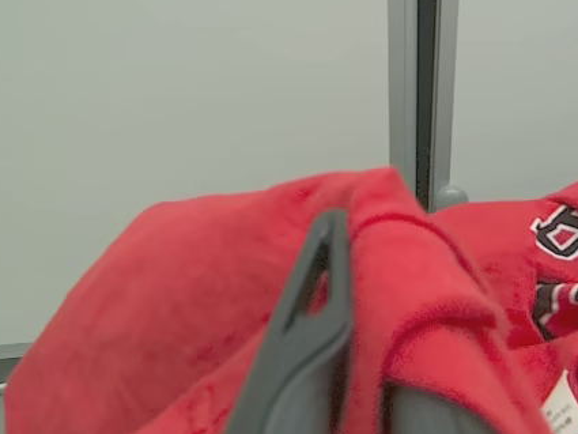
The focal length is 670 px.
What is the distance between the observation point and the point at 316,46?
2.258 ft

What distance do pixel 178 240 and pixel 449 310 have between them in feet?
0.244

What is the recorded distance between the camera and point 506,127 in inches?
28.74

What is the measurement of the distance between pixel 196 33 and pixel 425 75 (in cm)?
24.5

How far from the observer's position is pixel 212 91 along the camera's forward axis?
709 mm

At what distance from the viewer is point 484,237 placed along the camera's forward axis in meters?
0.306

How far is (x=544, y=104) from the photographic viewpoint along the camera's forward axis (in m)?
0.717

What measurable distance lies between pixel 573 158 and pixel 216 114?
412 millimetres

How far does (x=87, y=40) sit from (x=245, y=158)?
198 mm

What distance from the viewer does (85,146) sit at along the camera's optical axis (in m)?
0.733

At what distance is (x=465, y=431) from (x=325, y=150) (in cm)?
68.5

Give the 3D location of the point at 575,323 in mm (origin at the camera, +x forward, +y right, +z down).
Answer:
(280, 125, 47)

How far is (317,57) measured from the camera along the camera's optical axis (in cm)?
69.4

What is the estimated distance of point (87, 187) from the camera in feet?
2.474

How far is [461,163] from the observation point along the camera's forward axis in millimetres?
752

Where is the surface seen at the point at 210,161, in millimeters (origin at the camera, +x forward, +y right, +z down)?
(744, -86, -61)

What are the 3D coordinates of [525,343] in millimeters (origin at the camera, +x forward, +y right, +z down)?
(283, 103, 56)
